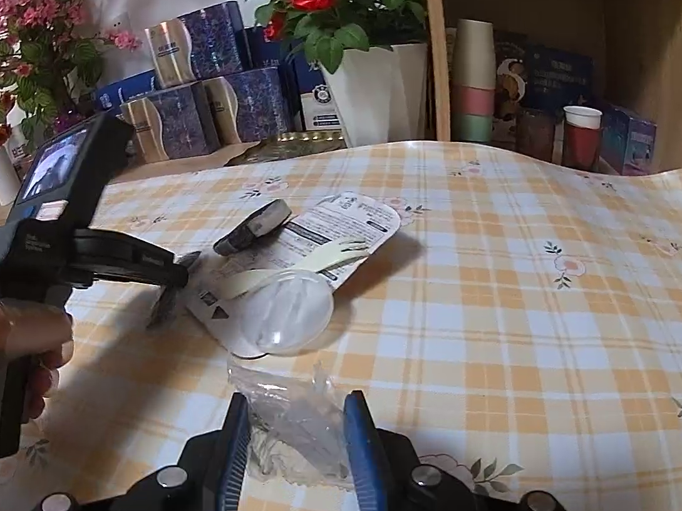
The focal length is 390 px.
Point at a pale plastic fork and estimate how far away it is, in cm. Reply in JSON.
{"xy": [340, 252], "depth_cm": 27.1}
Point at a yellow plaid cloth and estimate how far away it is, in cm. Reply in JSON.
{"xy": [577, 334], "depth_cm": 21.4}
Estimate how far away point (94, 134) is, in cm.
18.6
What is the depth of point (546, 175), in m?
0.409
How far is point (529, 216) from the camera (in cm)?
33.8
